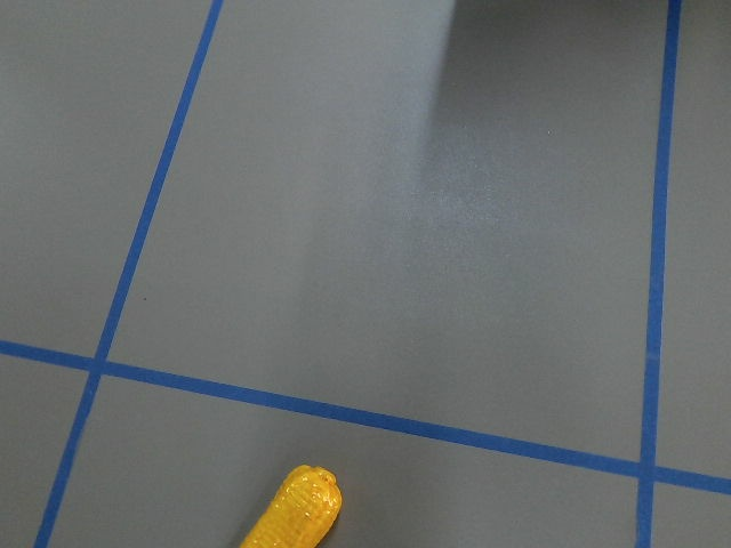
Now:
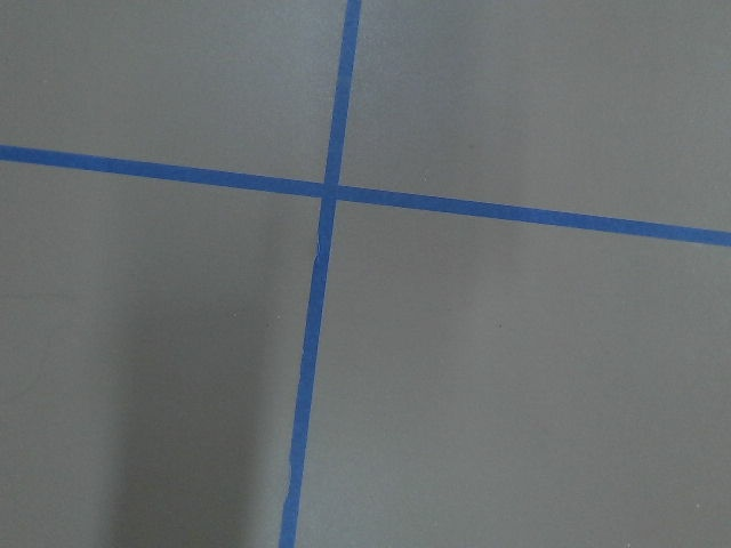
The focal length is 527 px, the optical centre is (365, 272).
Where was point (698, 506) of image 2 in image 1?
out of view
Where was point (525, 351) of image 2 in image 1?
out of view
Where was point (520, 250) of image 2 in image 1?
out of view
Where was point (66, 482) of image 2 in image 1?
out of view
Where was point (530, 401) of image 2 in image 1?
out of view
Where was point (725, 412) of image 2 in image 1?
out of view
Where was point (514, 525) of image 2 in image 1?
out of view
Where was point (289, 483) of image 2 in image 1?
out of view
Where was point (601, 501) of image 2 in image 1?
out of view
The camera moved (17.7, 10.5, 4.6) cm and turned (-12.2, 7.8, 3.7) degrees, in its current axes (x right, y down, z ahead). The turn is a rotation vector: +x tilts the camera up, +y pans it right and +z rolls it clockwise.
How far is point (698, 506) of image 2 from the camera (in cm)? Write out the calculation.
In image 1: out of view, so can't triangulate
Depth by eye ~ 35.4 cm
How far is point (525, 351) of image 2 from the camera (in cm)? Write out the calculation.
In image 1: out of view, so can't triangulate
Depth by eye ~ 35.3 cm
